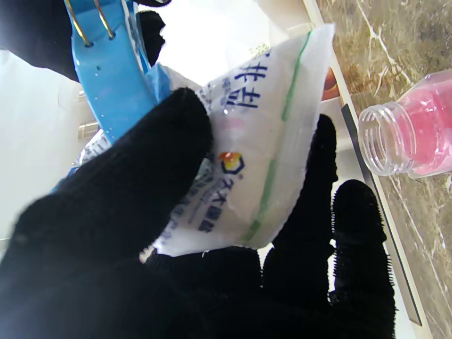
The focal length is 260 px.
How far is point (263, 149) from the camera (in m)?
0.085
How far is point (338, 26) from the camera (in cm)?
49.4
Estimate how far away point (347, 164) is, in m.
0.607
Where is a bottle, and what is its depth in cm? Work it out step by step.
Pixel: (439, 132)
Edge pixels: (430, 74), (451, 170)
Apparent size = √((451 - 430)² + (170 - 74)²) = 98 px
Physical size ≈ 5.8 cm
Depth = focal length × physical size / apparent size = 260 × 5.8 / 98 = 15.4 cm
